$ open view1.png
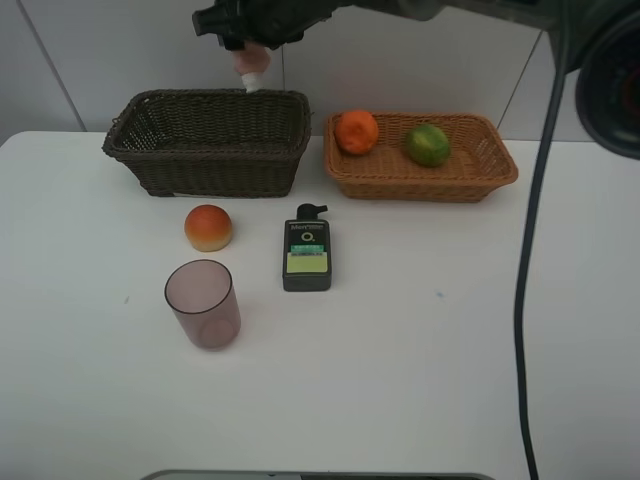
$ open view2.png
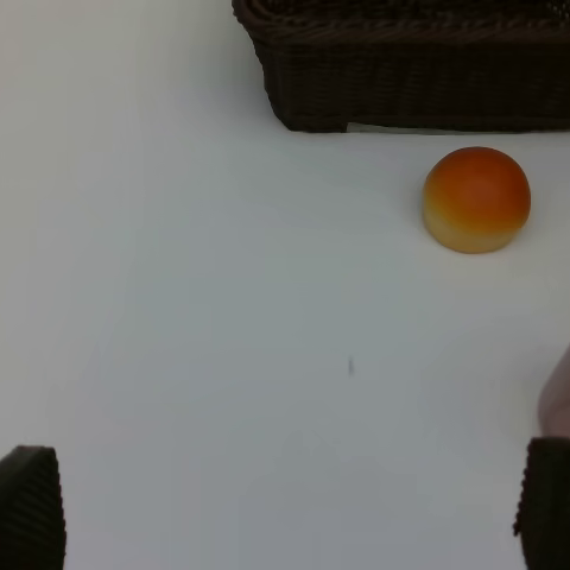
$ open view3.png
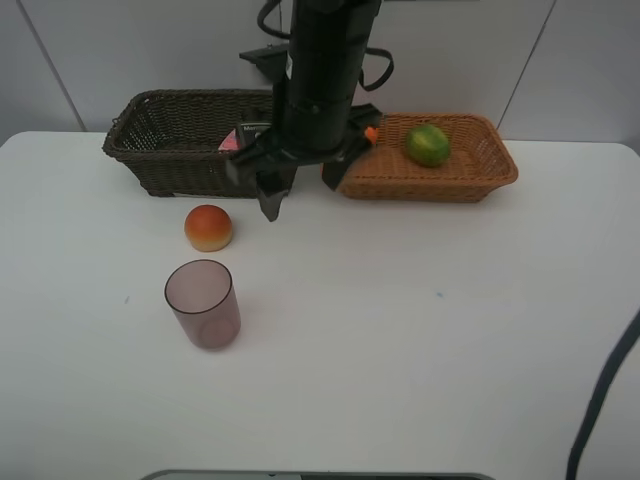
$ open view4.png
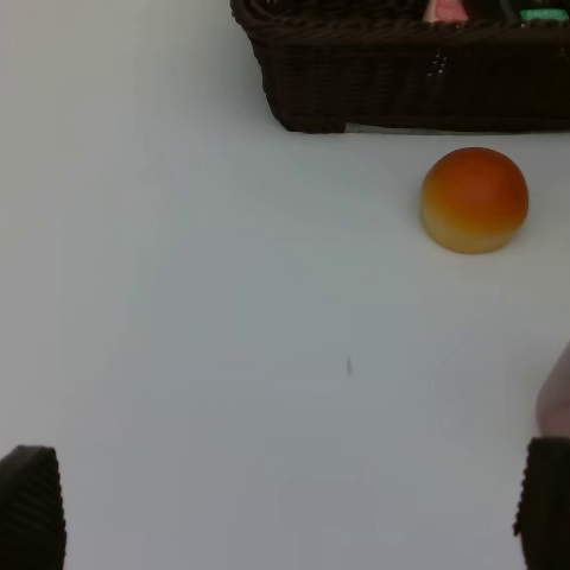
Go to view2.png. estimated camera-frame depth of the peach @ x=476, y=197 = 0.440 m
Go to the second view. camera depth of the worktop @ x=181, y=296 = 0.443 m
